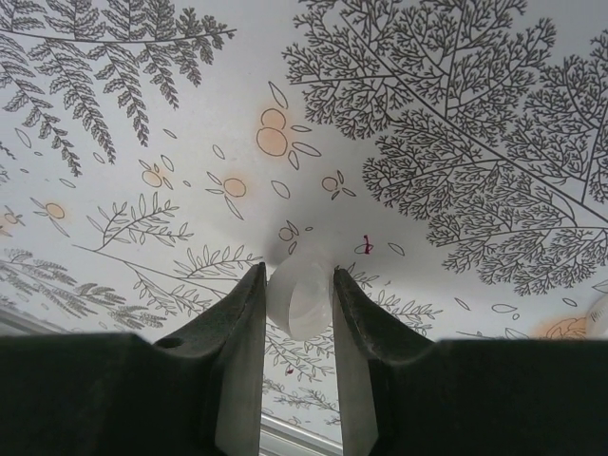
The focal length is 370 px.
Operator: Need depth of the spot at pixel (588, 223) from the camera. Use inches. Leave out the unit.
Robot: 4.7
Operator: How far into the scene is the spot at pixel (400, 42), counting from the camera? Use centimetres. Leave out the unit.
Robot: 10.3
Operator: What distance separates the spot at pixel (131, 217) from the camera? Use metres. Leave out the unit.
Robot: 0.158
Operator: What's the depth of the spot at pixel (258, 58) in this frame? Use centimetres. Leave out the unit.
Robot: 11.2
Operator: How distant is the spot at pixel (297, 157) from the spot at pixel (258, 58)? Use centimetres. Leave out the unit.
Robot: 3.3
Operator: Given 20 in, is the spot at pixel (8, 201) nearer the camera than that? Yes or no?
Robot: Yes
